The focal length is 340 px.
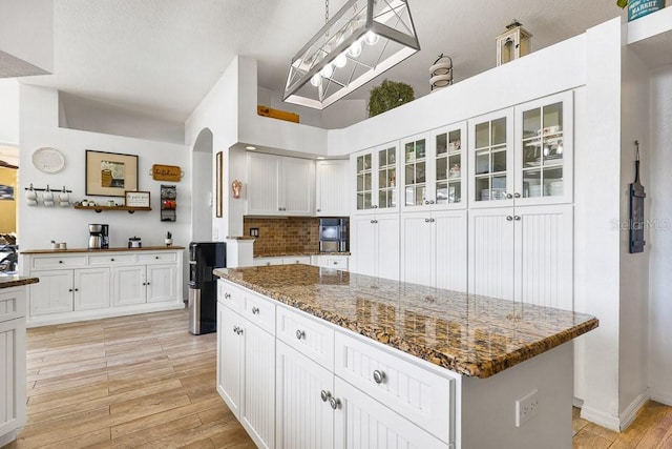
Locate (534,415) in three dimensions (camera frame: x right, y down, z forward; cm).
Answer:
(58, 56, 99)

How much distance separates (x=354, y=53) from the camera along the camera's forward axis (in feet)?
6.31

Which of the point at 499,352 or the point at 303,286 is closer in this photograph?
the point at 499,352

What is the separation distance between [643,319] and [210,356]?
3429 millimetres

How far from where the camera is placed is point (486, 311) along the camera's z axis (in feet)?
4.00

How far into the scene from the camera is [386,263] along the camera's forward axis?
3.83 m

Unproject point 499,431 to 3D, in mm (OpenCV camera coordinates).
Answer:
(424, 537, 886)

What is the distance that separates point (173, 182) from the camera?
5.39 metres

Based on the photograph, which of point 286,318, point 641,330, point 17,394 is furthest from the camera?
point 641,330

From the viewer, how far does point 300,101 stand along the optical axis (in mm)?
2430

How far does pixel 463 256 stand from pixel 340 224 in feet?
6.26

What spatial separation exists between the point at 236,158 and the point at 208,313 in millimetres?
1861

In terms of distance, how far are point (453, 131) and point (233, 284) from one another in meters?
2.31

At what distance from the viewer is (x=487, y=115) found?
2.81 m

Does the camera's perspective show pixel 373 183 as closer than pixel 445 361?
No

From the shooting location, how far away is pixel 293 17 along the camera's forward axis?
3.08m

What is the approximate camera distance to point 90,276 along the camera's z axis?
4.39 m

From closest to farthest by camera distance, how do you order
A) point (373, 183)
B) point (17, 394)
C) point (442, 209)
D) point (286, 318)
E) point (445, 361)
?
point (445, 361) → point (286, 318) → point (17, 394) → point (442, 209) → point (373, 183)

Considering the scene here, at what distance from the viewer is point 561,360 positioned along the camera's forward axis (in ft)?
3.54

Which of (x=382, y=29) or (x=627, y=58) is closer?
(x=382, y=29)

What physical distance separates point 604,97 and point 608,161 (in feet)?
1.31

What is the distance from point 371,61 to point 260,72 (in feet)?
4.48

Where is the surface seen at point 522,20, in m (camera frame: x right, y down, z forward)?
(1.67, -1.83, 3.06)
